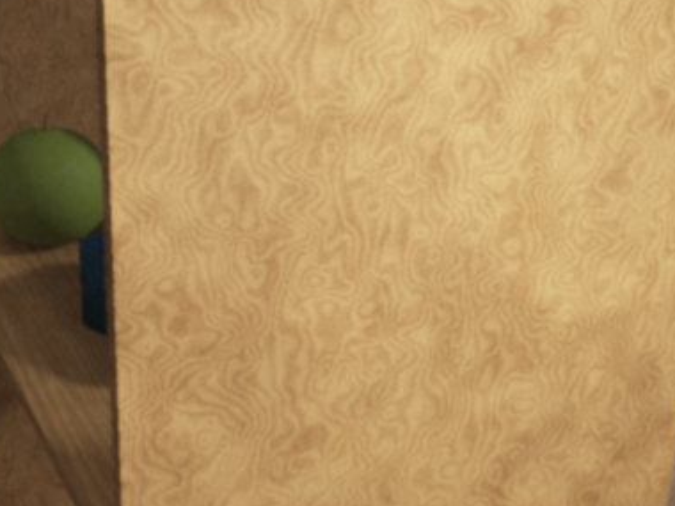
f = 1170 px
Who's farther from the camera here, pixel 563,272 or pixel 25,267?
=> pixel 25,267
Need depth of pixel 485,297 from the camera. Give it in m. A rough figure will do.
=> 0.45 m
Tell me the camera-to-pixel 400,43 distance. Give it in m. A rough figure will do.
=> 0.39 m
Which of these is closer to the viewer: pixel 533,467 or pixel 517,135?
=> pixel 517,135
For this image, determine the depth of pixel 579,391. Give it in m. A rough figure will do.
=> 0.49 m
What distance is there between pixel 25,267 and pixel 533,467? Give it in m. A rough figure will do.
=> 0.34 m
